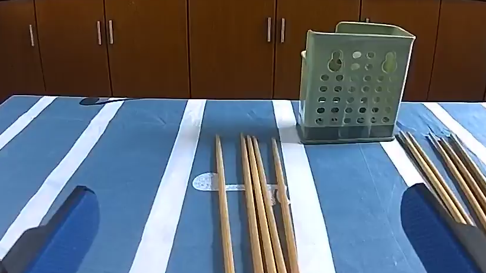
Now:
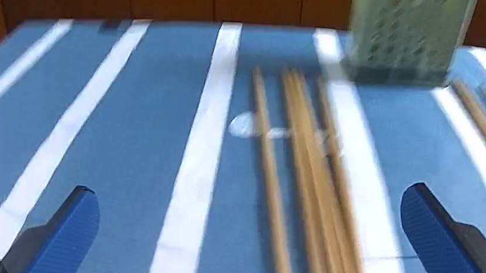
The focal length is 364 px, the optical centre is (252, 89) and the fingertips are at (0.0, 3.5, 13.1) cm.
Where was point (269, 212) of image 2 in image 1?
[223, 250]
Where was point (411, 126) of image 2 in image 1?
[356, 176]
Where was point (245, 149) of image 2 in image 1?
[204, 202]
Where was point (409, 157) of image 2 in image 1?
[352, 202]
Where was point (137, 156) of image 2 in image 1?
[113, 208]
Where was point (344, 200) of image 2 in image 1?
[289, 239]
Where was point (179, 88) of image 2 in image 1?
[149, 154]
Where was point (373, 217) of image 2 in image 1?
[314, 252]
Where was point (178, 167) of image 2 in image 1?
[147, 217]
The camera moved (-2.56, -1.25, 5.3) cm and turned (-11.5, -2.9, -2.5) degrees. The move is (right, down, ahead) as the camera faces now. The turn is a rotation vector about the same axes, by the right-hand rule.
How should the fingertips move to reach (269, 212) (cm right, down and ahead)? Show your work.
Same point in image 1: (223, 250)
Lens distortion: too large to triangulate
Depth: about 24.2 cm
Right of the camera: about 1.2 cm
Down from the camera: about 8.6 cm
From the fingertips = (right, down, depth) - fingertips = (1.2, 8.6, 24.2) - (0.0, 3.5, 13.1) = (1.2, 5.1, 11.1) cm
Between the fingers? no
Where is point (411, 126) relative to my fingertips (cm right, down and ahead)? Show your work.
Same point in image 1: (356, 176)
Lens distortion: too large to triangulate
Depth: about 33.3 cm
Right of the camera: about 15.6 cm
Down from the camera: about 3.7 cm
From the fingertips = (right, down, depth) - fingertips = (15.6, 3.7, 33.3) - (0.0, 3.5, 13.1) = (15.6, 0.2, 20.2) cm
Between the fingers? no
